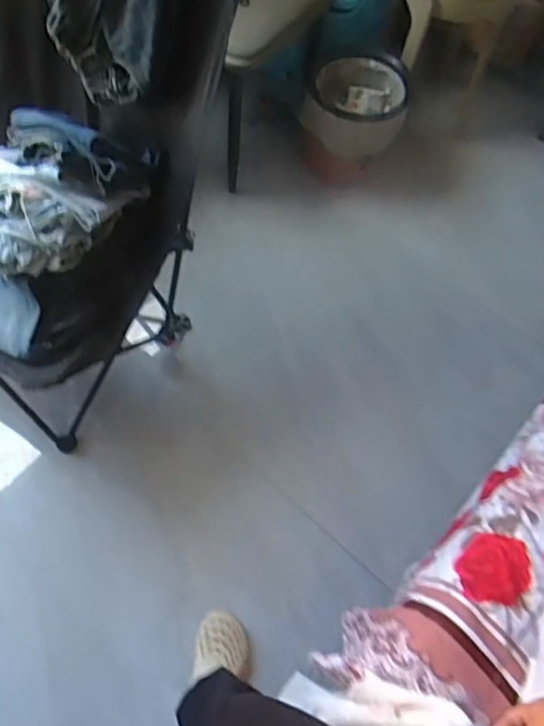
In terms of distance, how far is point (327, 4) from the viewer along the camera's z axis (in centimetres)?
160.7

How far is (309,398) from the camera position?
1518 mm

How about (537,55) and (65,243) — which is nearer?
(65,243)

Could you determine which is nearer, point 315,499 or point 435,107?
point 315,499

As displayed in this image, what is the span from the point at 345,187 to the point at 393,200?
14.0cm

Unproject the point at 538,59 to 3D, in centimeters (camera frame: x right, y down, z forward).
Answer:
(79.4, -91.0, 193.8)

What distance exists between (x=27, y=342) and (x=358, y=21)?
4.392ft

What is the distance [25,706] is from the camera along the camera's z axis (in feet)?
3.748

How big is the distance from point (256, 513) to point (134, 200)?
716 mm

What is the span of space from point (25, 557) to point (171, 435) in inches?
16.01

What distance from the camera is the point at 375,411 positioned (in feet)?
4.985

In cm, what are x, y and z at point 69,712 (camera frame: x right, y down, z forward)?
(-39.0, 67.1, 114.8)

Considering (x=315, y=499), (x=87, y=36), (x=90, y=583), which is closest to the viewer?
(x=87, y=36)

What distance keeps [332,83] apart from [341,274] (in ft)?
1.666

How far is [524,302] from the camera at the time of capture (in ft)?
5.487

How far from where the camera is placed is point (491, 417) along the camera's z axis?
4.939 ft

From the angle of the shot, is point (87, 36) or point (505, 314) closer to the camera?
point (87, 36)

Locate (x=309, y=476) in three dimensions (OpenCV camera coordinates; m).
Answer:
(0.082, 0.261, 1.421)

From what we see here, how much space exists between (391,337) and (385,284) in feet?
0.542

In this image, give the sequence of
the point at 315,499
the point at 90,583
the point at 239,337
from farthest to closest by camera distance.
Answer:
the point at 239,337 → the point at 315,499 → the point at 90,583

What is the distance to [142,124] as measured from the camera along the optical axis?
3.648ft

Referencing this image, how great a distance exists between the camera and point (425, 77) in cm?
200.0

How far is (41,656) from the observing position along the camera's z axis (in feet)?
3.897
